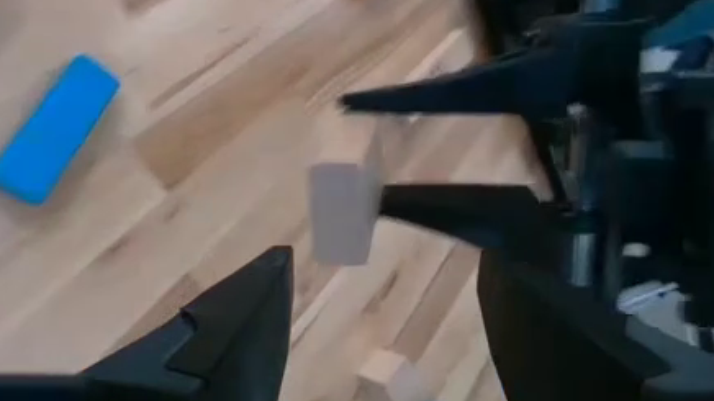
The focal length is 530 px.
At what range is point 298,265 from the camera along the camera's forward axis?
0.385 m

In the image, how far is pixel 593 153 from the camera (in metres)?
0.172

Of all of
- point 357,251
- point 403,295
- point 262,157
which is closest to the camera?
point 357,251

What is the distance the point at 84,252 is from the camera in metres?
0.283

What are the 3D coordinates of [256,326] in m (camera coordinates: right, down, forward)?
(-0.014, 0.017, 0.074)

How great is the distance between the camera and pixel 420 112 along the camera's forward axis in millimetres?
180

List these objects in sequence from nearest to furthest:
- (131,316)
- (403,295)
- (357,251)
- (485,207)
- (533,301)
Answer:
(533,301), (357,251), (485,207), (131,316), (403,295)

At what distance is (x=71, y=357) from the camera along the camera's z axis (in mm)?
279

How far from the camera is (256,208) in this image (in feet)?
1.177

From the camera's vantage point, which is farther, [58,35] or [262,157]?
[262,157]

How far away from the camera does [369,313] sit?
438 millimetres

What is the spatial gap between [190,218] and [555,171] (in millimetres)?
471

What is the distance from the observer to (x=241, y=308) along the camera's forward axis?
0.076 metres

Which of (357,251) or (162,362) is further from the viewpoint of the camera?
(357,251)

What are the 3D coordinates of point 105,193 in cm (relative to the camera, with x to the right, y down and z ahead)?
(-13.9, -0.4, 28.9)

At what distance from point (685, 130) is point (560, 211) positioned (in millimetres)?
49

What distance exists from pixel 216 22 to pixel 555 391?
31.5cm

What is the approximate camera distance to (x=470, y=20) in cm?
52.9

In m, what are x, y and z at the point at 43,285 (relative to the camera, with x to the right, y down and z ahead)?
(-0.161, 0.044, 0.269)

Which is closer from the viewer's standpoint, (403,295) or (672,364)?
(672,364)

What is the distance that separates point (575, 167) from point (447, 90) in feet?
0.169

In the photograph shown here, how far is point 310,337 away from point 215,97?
0.611ft

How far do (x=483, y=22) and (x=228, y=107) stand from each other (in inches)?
12.65
